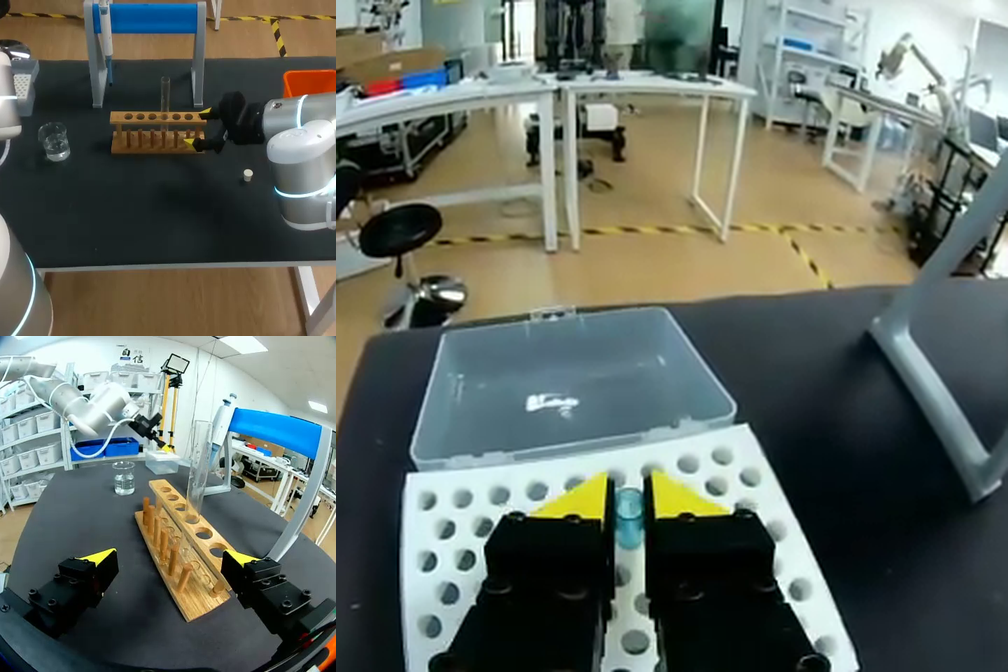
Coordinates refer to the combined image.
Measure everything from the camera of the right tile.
[INFO] the point at 630,133 or the point at 913,453 farther away: The point at 630,133
[INFO] the point at 705,667 camera range: 56 millimeters
[INFO] the tip box @ 463,555 depth from viewpoint: 101 millimeters
[INFO] camera depth of the point at 371,167: 2031 millimeters
[INFO] measured depth of the point at 421,60: 1930 millimeters
[INFO] the point at 882,20 camera distance: 3375 millimeters
[INFO] the tip box @ 463,555 to the point at 360,504 dist: 115 millimeters
